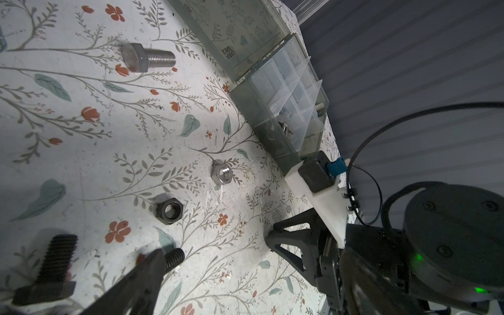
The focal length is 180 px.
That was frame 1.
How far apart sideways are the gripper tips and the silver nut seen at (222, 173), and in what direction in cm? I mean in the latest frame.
3.5 cm left

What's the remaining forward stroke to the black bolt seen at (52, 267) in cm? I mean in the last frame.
~0.7 cm

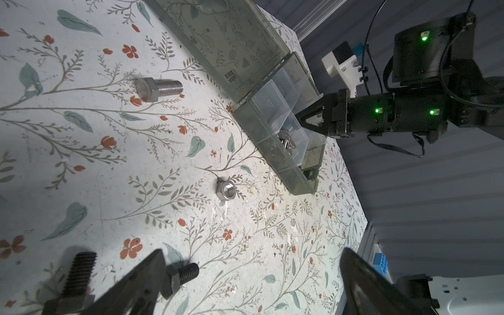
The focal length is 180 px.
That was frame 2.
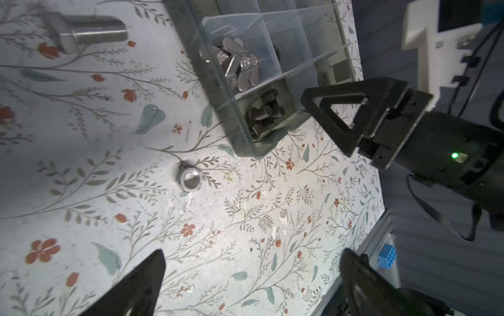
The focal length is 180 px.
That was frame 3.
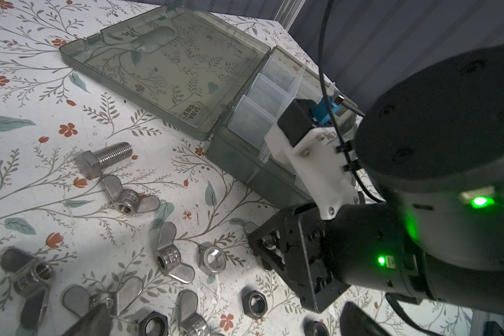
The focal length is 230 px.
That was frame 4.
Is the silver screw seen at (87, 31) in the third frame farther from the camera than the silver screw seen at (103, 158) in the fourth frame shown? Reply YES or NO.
NO

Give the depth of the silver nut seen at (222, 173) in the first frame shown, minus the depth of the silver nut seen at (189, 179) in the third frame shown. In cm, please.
3.4 cm

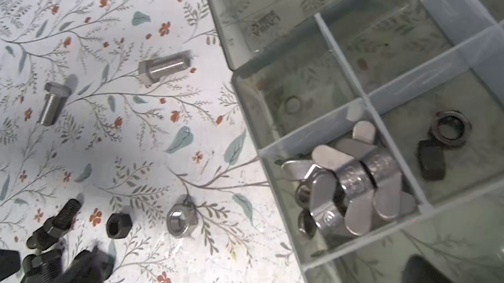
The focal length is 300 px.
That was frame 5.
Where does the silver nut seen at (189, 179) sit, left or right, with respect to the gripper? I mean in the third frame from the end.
left

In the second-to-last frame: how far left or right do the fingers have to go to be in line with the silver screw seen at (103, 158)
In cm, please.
11.4 cm left

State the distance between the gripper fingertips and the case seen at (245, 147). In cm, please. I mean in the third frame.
~12.3 cm

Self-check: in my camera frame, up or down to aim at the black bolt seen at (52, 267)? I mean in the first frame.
down

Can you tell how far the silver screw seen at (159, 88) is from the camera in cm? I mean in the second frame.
~19.9 cm

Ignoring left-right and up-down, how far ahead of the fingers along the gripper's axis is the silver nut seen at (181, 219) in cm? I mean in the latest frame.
~12.9 cm

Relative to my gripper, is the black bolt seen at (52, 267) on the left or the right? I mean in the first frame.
left

